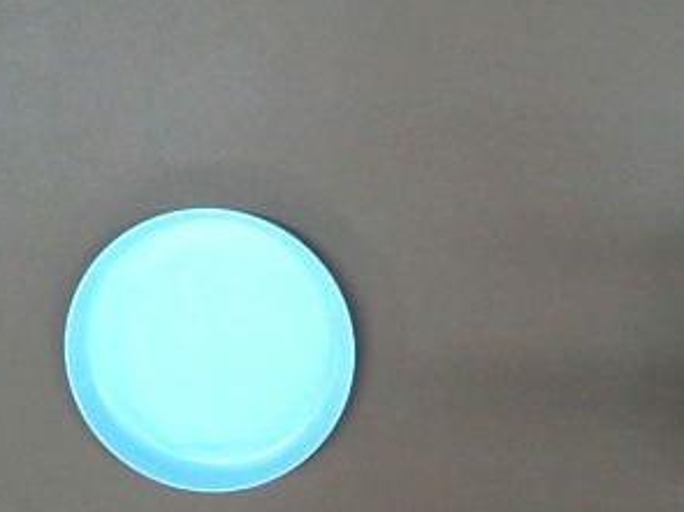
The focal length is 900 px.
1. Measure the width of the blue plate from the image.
18.4 cm
